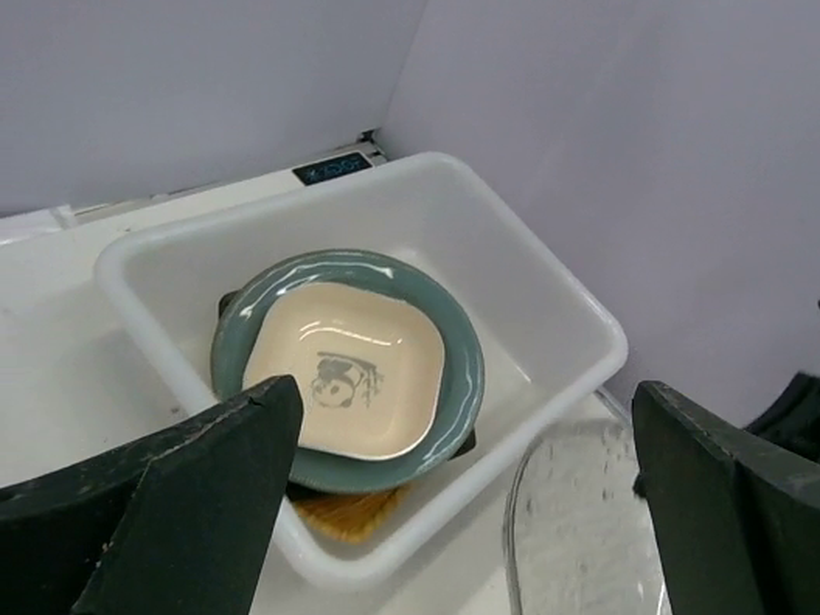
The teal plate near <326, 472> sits 12.9 inches from the gripper's fingertips.
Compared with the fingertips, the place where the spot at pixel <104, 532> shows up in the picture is lower.
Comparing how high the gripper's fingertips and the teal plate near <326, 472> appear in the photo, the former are higher.
